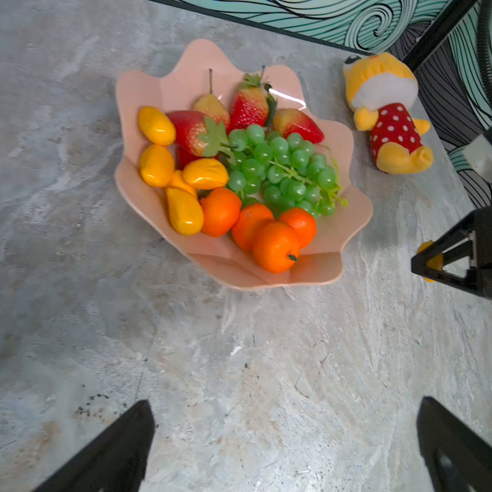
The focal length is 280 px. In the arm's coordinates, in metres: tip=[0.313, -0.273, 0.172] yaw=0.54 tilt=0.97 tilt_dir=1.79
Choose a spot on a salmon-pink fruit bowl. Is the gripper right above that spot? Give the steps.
Salmon-pink fruit bowl: at (223, 263)
Going straight down, the gripper lands at: (200, 399)
Gap right in the image ~ 0.000 m
Gap up in the image ~ 0.095 m
Image right, in the arm's axes = (cos(yaw), sin(yaw)) = (cos(0.54), sin(0.54)) = (0.858, 0.514)
Image up, in the arm's axes = (-sin(yaw), cos(yaw)) = (-0.514, 0.858)
Move = gap right * image right + gap up * image up = 0.000 * (0.858, 0.514) + 0.095 * (-0.514, 0.858) = (-0.049, 0.082) m
Goal = tip + move = (0.313, -0.273) + (-0.049, 0.082) = (0.264, -0.191) m
Length of the move = sqrt((-0.049)**2 + 0.082**2) = 0.096 m
Lined up (within 0.02 m)? 0.096 >= 0.02, so no
